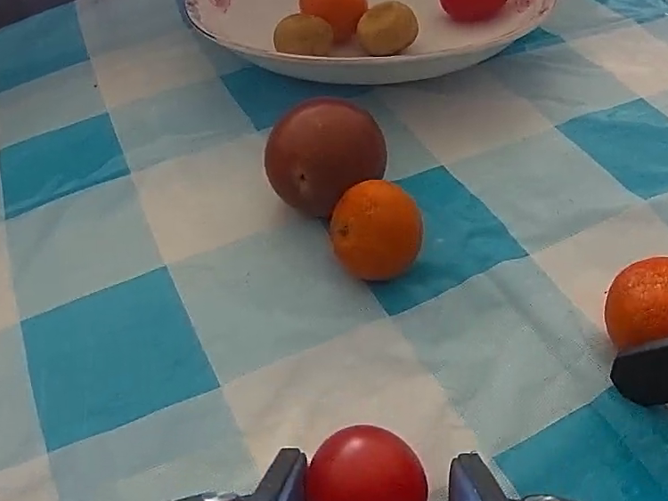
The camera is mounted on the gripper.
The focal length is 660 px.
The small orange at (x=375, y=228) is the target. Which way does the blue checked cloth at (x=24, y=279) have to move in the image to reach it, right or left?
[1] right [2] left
[1]
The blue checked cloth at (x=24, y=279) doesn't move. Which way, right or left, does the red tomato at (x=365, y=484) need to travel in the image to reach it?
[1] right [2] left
[2]
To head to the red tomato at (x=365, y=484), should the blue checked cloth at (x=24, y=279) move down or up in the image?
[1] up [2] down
[2]
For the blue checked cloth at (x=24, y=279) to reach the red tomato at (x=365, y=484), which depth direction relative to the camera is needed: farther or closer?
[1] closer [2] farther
[1]
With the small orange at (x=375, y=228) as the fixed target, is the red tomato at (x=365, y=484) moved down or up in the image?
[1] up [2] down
[1]
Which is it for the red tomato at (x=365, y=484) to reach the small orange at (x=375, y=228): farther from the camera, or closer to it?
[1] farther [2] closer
[1]
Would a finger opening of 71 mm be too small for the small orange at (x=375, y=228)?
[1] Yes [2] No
[2]
